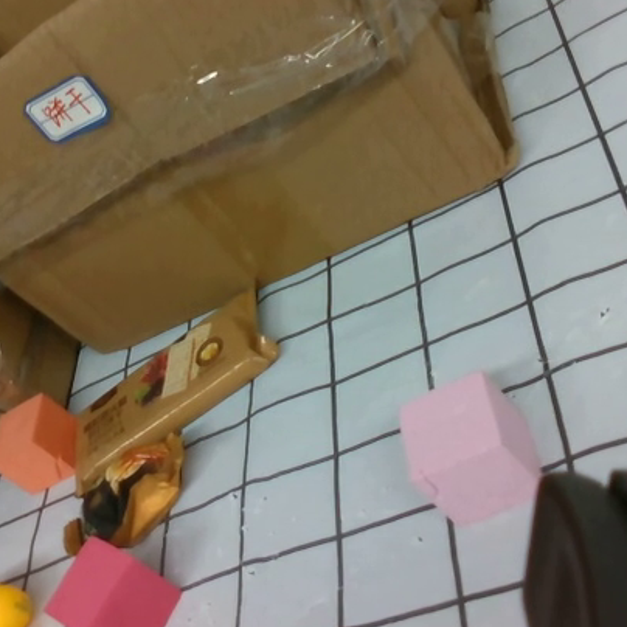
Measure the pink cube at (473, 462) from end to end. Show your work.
Physical span ≈ 5.0 cm
Opposite edges: (442, 385), (494, 513)
Span in pixels = √((494 − 442)² + (513 − 385)²) = 138 px
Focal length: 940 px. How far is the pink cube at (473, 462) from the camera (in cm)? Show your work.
Distance = focal length × physical span ÷ span in pixels = 940 × 5.0 ÷ 138 = 34.1 cm
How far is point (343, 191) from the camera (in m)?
0.46
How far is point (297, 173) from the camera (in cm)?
45.2
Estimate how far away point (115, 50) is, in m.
0.40
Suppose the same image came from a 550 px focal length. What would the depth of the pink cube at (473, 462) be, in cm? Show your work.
Distance = focal length × physical span ÷ span in pixels = 550 × 5.0 ÷ 138 = 19.9 cm
